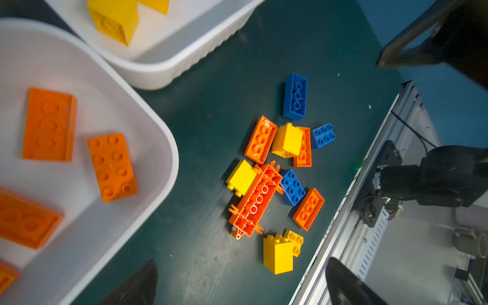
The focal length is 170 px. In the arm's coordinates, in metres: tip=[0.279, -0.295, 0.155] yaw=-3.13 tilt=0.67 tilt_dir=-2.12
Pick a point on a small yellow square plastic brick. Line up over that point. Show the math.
Small yellow square plastic brick: at (287, 143)
Where the gripper would land: (195, 216)
Offset right in the image ≈ 0.129 m
Offset up in the image ≈ 0.096 m
Image right, in the arm's axes = (cos(yaw), sin(yaw)) = (cos(-3.13), sin(-3.13)) = (-1.000, -0.012)
Image up, in the arm's axes = (-sin(yaw), cos(yaw)) = (0.012, -1.000)
Move = offset right · image right + offset up · image up = 0.129 · (-1.000, -0.012) + 0.096 · (0.012, -1.000) = (-0.128, -0.098) m
New position = tip + move = (0.279, -0.295) + (-0.128, -0.098) = (0.151, -0.393) m
Distance to move = √((-0.128)² + (-0.098)²) = 0.161 m
Already lined up (within 0.02 m)? 0.161 ≥ 0.02, so no
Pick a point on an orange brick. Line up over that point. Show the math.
Orange brick: at (51, 107)
Where the gripper would land: (195, 216)
Offset right in the image ≈ -0.140 m
Offset up in the image ≈ 0.109 m
Image right, in the arm's axes = (cos(yaw), sin(yaw)) = (cos(-3.13), sin(-3.13)) = (-1.000, -0.012)
Image up, in the arm's axes = (-sin(yaw), cos(yaw)) = (0.012, -1.000)
Move = offset right · image right + offset up · image up = -0.140 · (-1.000, -0.012) + 0.109 · (0.012, -1.000) = (0.141, -0.107) m
New position = tip + move = (0.279, -0.295) + (0.141, -0.107) = (0.420, -0.402) m
Distance to move = √(0.141² + (-0.107)²) = 0.177 m
Already lined up (within 0.02 m)? 0.177 ≥ 0.02, so no
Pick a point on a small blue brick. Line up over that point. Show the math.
Small blue brick: at (297, 83)
Where the gripper would land: (195, 216)
Offset right in the image ≈ 0.159 m
Offset up in the image ≈ 0.196 m
Image right, in the arm's axes = (cos(yaw), sin(yaw)) = (cos(-3.13), sin(-3.13)) = (-1.000, -0.012)
Image up, in the arm's axes = (-sin(yaw), cos(yaw)) = (0.012, -1.000)
Move = offset right · image right + offset up · image up = 0.159 · (-1.000, -0.012) + 0.196 · (0.012, -1.000) = (-0.157, -0.198) m
New position = tip + move = (0.279, -0.295) + (-0.157, -0.198) = (0.122, -0.493) m
Distance to move = √((-0.157)² + (-0.198)²) = 0.253 m
Already lined up (within 0.02 m)? 0.253 ≥ 0.02, so no
